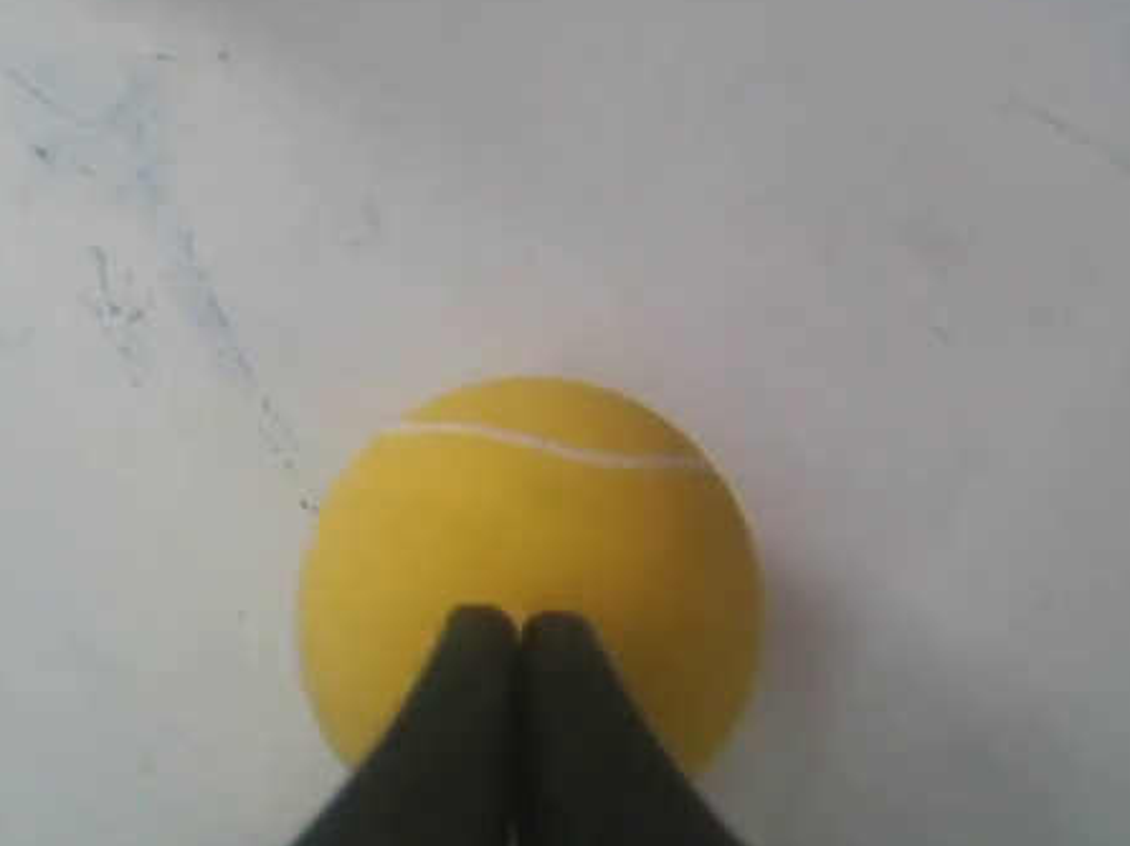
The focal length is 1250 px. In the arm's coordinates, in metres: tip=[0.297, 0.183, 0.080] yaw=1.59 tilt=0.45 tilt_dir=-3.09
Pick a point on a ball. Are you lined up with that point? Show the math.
Ball: pixel (530, 497)
Going straight down, the gripper lands at: (511, 628)
Error right in the picture ~ 0.002 m
Error up in the picture ~ 0.020 m
Picture right, in the arm's axes = (cos(yaw), sin(yaw)) = (cos(1.59), sin(1.59)) = (-0.019, 1.000)
Picture up, in the arm's axes = (-sin(yaw), cos(yaw)) = (-1.000, -0.019)
Move = error right * picture right + error up * picture up = 0.002 * (-0.019, 1.000) + 0.020 * (-1.000, -0.019) = (-0.020, 0.002) m
Target = tip + move = (0.297, 0.183) + (-0.020, 0.002) = (0.277, 0.185) m
Length of the move = sqrt((-0.020)**2 + 0.002**2) = 0.02010 m
Lined up (within 0.02 m)? 0.02010 >= 0.02, so no
